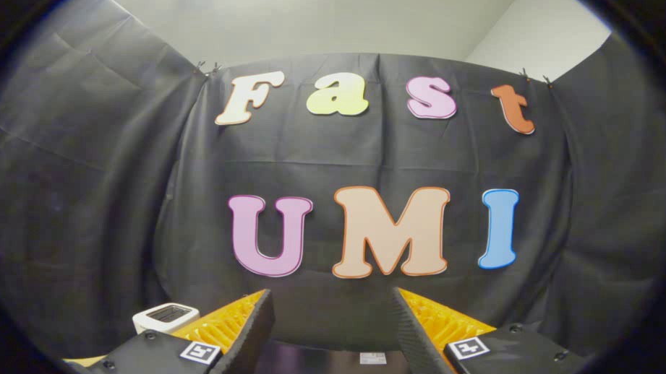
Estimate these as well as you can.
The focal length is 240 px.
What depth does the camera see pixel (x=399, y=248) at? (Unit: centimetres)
63.1 centimetres
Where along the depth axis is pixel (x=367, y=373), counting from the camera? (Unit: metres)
0.302 metres
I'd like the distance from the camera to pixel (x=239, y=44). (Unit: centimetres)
193.4 centimetres
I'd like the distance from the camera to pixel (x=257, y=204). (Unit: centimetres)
71.6 centimetres
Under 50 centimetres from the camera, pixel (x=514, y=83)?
No
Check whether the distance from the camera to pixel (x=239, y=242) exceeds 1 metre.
No
